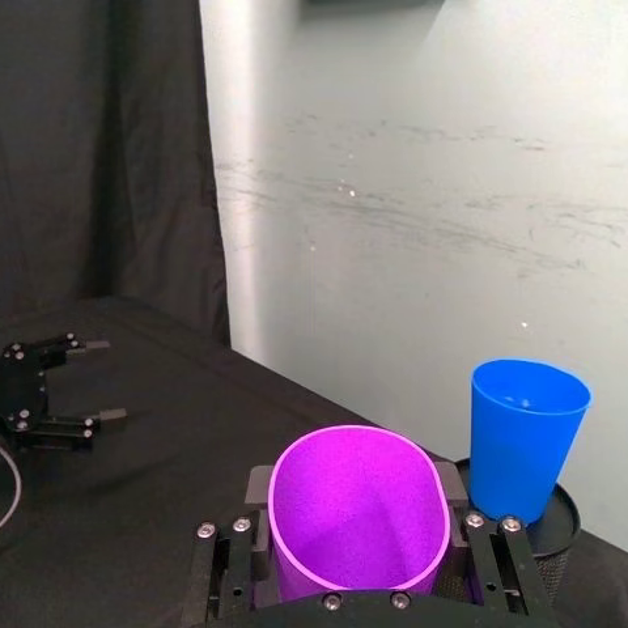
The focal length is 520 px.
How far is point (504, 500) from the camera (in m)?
0.293
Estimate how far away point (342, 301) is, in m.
0.945
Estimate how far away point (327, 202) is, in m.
0.902
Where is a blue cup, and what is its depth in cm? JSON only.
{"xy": [518, 432], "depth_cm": 26.8}
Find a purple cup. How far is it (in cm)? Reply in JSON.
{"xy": [356, 503], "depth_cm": 16.9}
